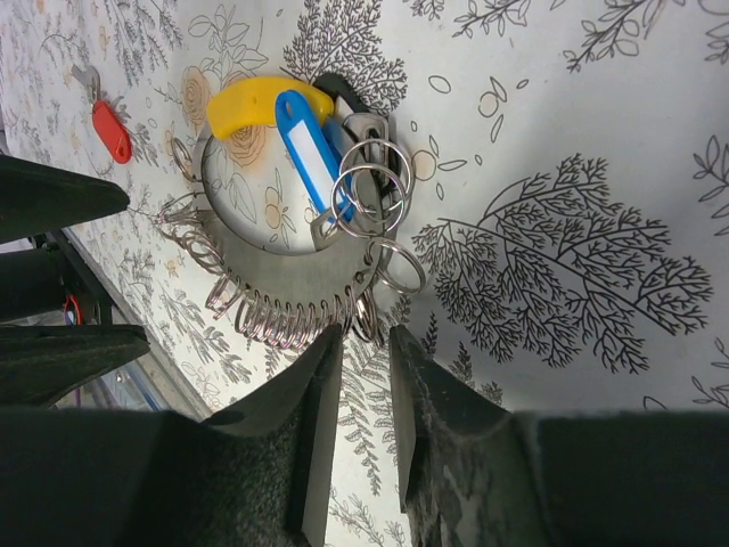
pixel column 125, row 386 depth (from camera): 0.388 m
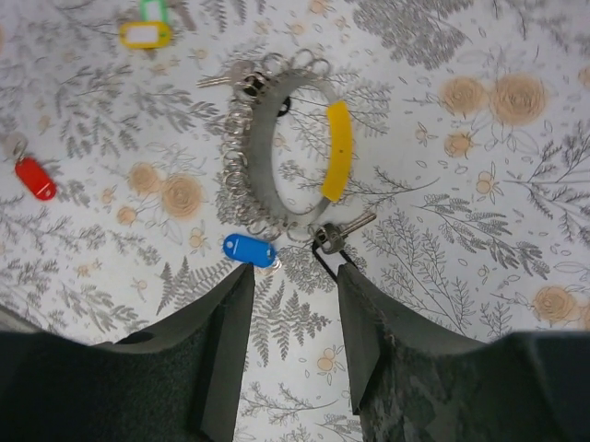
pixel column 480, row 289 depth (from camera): 0.283 m
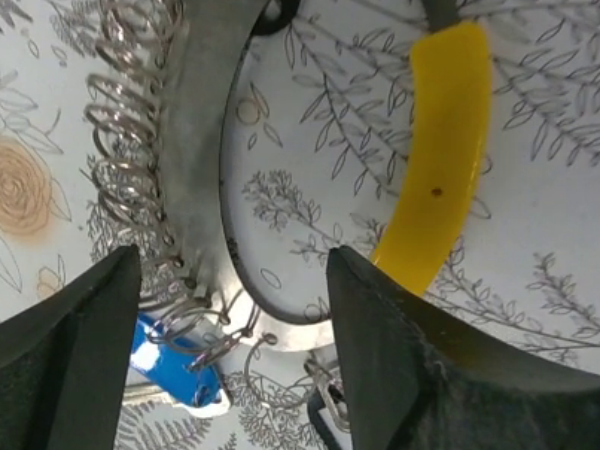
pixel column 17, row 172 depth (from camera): 0.197 m
